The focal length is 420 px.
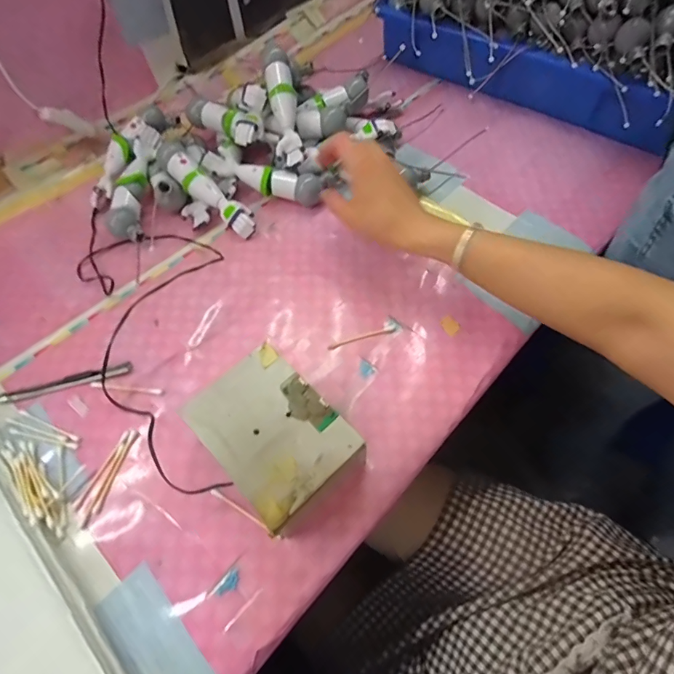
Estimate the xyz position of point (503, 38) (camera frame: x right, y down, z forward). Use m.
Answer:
(0.219, -0.392, 0.549)

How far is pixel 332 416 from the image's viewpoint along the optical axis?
0.330 meters

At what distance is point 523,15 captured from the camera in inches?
20.46

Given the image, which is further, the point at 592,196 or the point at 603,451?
the point at 603,451

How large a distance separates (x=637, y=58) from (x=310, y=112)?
1.253 ft

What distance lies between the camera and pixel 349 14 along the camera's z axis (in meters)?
0.734

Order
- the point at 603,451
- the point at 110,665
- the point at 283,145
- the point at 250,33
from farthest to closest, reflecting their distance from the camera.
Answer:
the point at 603,451
the point at 250,33
the point at 283,145
the point at 110,665

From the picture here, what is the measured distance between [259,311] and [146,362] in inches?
4.78

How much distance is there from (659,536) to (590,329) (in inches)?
30.37

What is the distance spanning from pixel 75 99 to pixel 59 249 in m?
0.200

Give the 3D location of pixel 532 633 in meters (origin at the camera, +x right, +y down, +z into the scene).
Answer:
(0.189, 0.287, 0.404)

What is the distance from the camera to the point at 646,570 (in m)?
0.420

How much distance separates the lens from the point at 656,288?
0.314 metres

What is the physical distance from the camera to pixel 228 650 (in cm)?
30.6

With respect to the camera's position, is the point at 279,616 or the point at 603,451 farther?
the point at 603,451

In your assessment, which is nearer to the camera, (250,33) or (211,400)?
(211,400)

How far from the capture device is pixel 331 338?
428 millimetres

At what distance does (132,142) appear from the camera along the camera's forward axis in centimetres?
52.5

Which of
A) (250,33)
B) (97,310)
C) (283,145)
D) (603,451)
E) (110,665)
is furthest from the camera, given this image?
(603,451)

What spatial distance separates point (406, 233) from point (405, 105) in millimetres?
357

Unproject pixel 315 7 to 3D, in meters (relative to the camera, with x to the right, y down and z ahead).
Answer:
(-0.037, -0.568, 0.724)

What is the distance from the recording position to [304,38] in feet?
2.298

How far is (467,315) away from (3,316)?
1.635 feet
